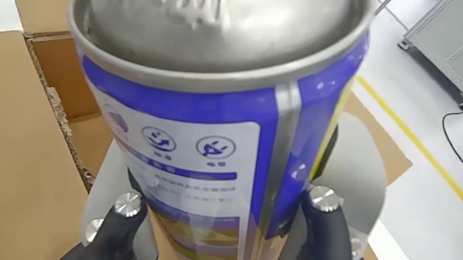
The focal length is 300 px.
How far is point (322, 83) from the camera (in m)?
0.06
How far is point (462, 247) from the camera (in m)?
1.59
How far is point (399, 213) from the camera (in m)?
1.56
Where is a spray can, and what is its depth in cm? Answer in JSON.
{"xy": [220, 57], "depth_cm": 5.2}
